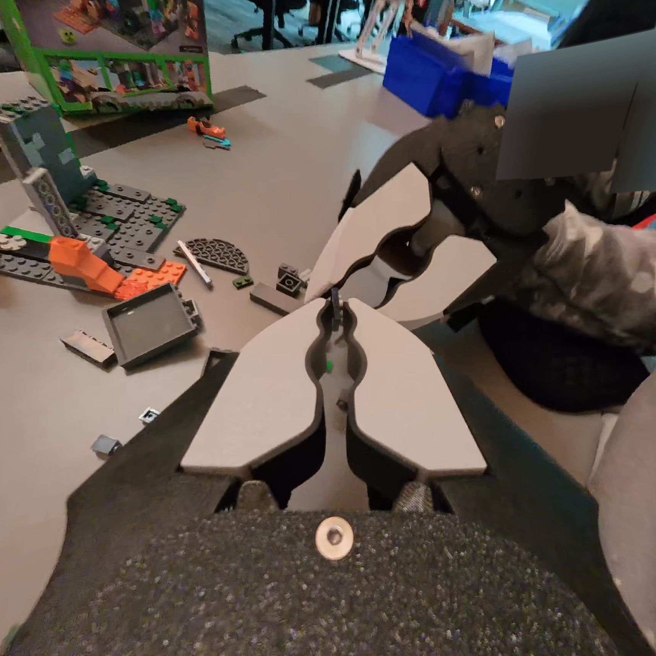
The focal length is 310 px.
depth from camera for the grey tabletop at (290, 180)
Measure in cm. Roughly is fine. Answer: 40 cm from the camera.
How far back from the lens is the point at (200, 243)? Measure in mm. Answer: 283 mm or so.
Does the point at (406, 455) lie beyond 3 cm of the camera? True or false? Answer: True
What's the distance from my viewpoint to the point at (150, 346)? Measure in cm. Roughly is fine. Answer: It's 21 cm away.
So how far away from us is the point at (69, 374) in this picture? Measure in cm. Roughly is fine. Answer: Close to 20 cm.
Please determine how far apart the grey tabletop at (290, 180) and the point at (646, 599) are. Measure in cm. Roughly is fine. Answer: About 47 cm.
